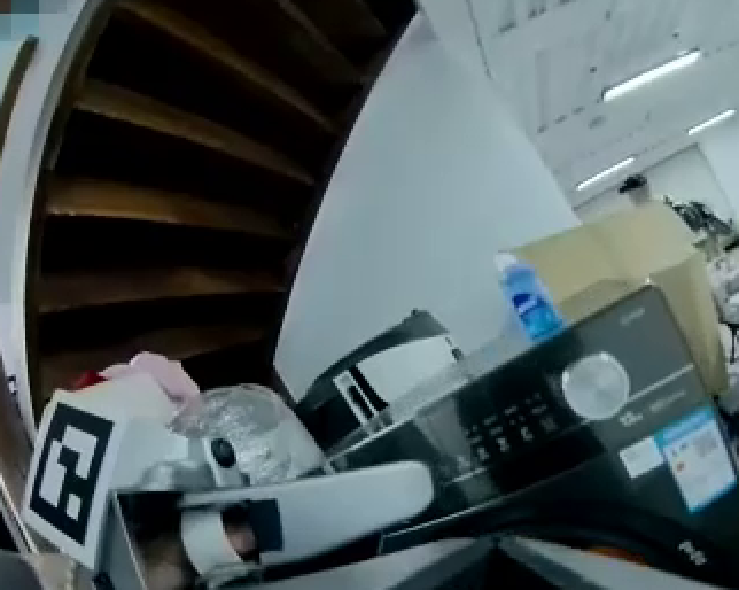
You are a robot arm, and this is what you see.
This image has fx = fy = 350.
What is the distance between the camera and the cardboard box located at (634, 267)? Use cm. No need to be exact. 73 centimeters
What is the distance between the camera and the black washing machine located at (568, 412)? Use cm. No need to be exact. 28 centimeters
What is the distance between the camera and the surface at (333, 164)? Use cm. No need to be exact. 177 centimeters
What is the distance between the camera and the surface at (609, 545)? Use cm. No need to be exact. 26 centimeters
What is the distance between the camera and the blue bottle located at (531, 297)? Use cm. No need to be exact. 39 centimeters
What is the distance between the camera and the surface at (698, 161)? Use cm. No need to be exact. 395 centimeters
